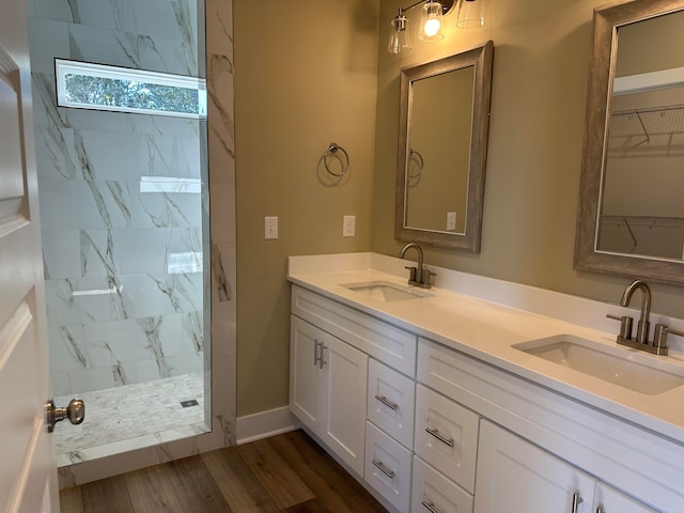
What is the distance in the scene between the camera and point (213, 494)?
2.05 m

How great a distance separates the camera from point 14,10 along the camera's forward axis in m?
0.66

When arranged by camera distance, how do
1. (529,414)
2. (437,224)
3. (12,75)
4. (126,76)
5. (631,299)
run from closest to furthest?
(12,75) < (529,414) < (631,299) < (437,224) < (126,76)

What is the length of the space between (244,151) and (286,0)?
0.76m

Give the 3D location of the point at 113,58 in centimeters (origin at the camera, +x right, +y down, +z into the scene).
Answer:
(-142, -124, 296)

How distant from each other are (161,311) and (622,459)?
2905mm

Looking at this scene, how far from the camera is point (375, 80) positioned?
2.59m

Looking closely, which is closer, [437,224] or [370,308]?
[370,308]

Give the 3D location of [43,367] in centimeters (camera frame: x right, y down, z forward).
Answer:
(-52, 19, 82)

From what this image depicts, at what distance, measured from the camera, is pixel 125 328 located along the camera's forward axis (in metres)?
3.17

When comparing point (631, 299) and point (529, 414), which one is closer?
point (529, 414)

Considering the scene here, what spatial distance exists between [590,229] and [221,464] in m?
1.91

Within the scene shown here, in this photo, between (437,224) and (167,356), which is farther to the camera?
(167,356)

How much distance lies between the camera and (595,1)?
1.58 metres

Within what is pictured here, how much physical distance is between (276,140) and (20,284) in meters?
1.82

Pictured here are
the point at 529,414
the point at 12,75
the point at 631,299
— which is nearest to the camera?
the point at 12,75

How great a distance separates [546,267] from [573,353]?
350mm

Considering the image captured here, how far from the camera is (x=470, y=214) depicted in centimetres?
206

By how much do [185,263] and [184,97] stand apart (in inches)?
44.5

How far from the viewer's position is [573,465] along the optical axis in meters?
1.18

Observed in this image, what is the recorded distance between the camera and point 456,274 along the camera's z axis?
216 centimetres

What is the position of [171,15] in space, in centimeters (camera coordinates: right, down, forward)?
(-112, -158, 310)

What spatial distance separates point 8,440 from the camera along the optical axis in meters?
0.55
